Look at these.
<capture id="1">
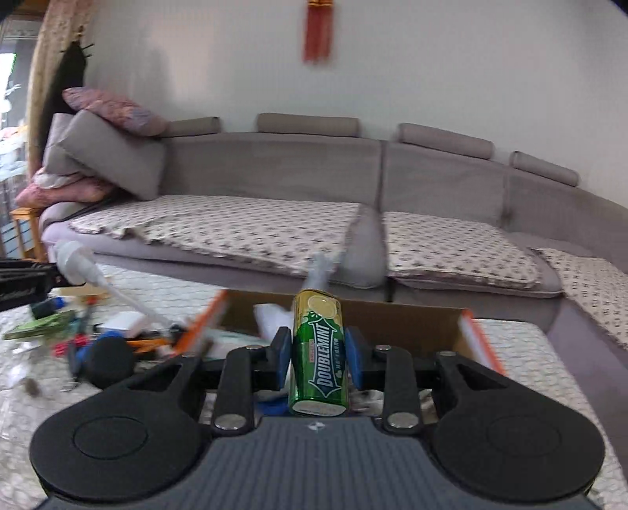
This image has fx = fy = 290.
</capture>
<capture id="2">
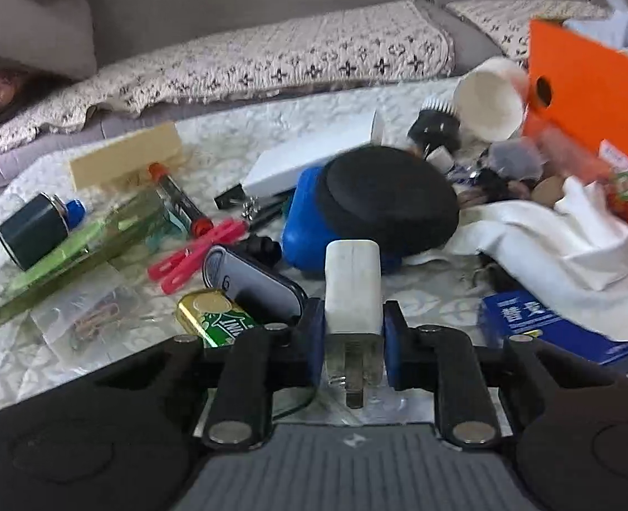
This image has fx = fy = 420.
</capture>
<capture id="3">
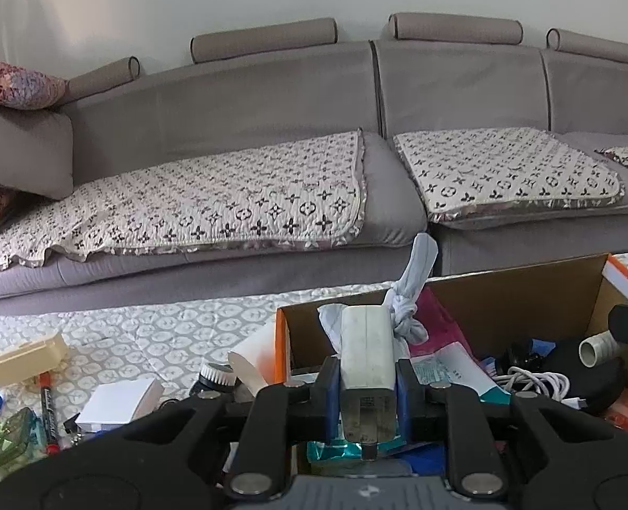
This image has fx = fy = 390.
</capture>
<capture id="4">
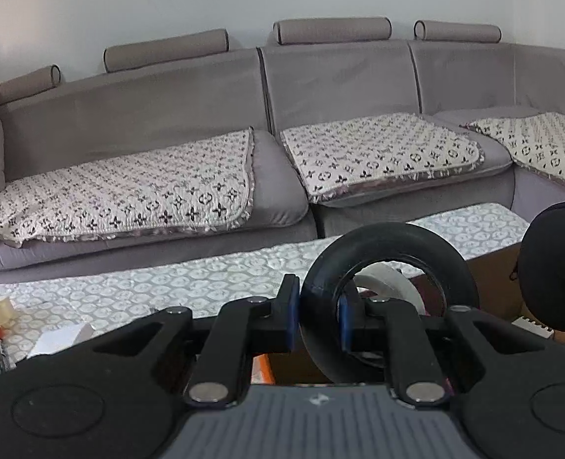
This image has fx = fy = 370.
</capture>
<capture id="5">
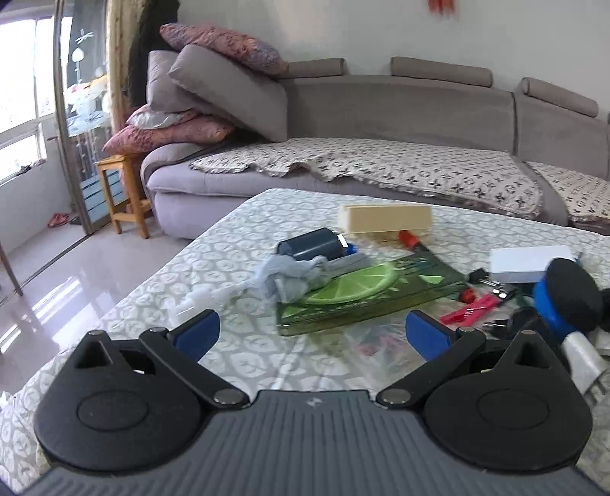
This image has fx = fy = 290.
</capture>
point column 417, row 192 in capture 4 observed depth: 79.8cm
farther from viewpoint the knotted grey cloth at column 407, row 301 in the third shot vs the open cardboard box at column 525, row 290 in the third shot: the open cardboard box
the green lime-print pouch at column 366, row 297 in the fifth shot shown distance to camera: 17.2cm
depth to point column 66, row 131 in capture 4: 111.8cm
